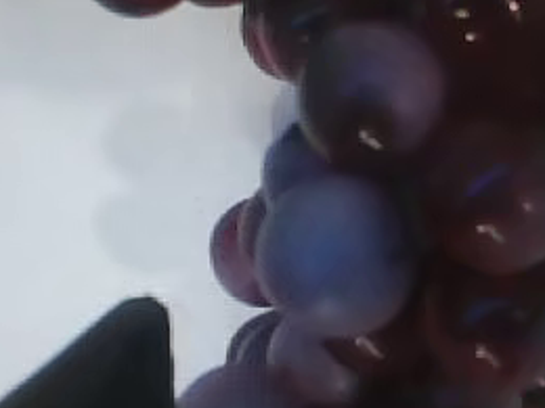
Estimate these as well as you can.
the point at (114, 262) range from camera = 22 cm.
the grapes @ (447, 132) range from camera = 12 cm.
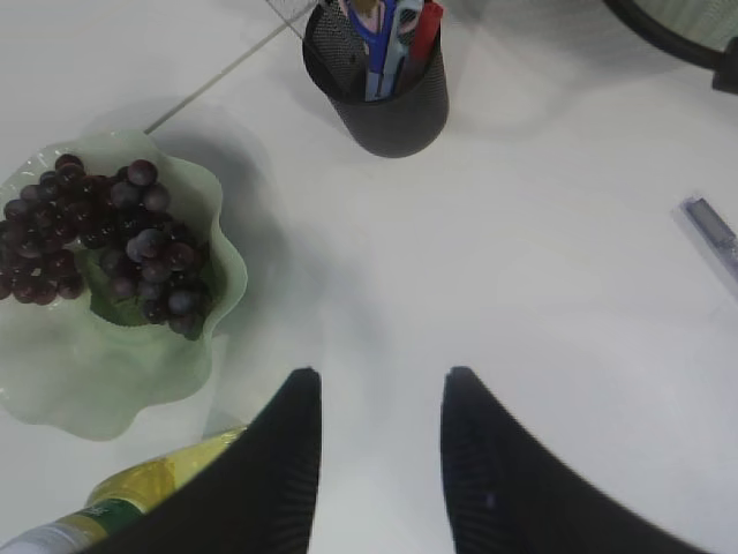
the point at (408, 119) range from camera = 37 cm.
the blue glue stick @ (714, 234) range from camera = 37 cm.
